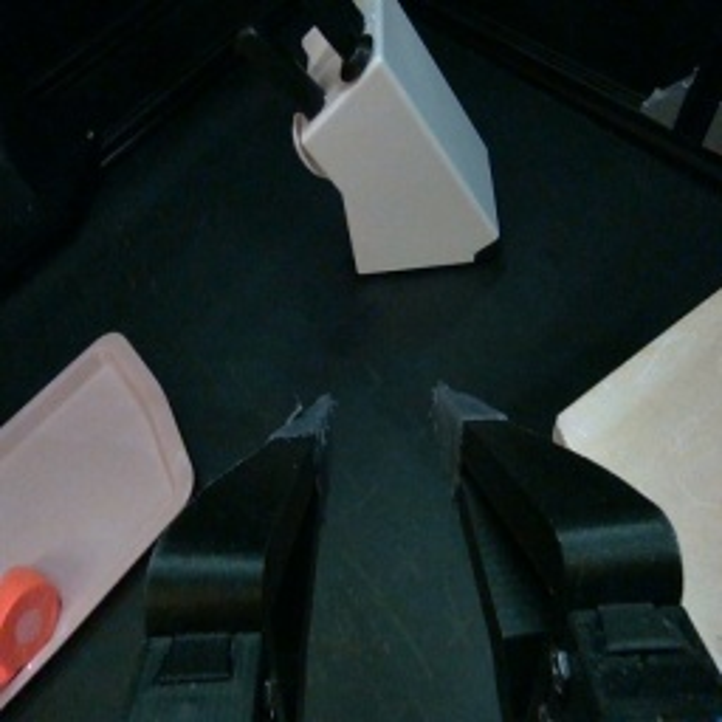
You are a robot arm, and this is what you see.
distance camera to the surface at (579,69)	39.1 centimetres
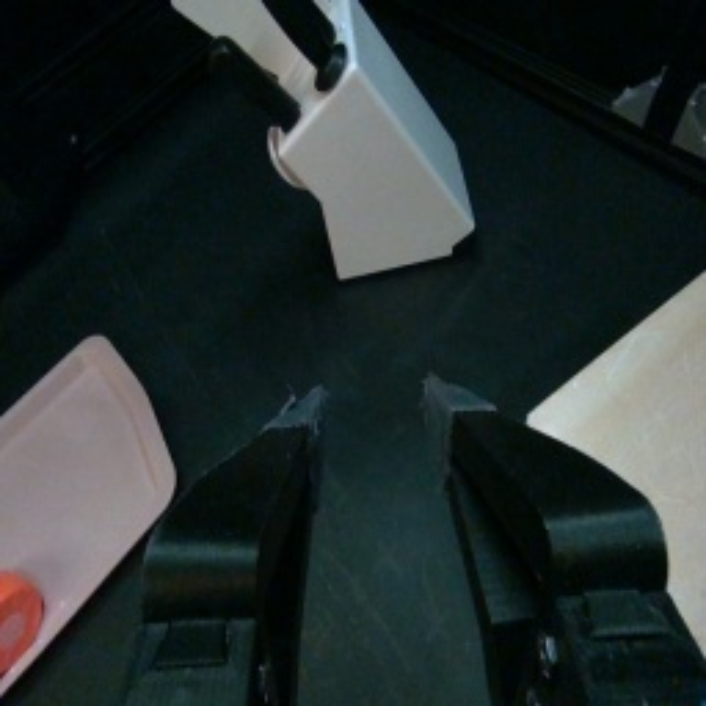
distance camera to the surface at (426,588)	24.5 centimetres
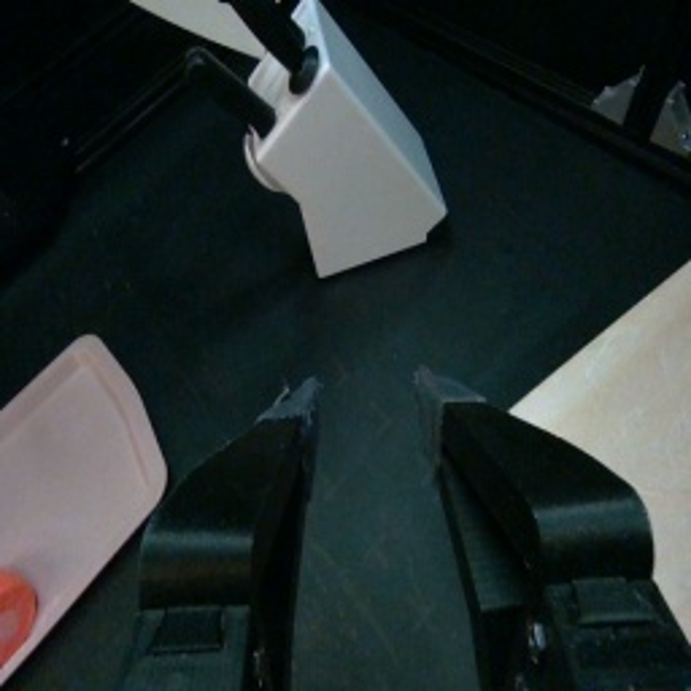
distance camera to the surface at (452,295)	32.1 centimetres
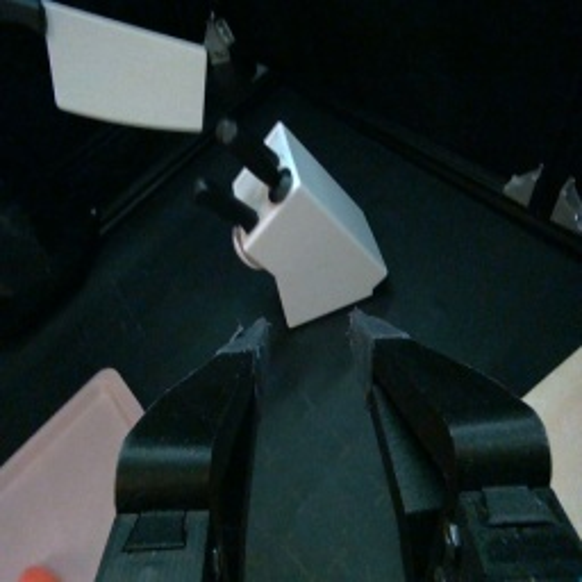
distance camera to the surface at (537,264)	35.1 centimetres
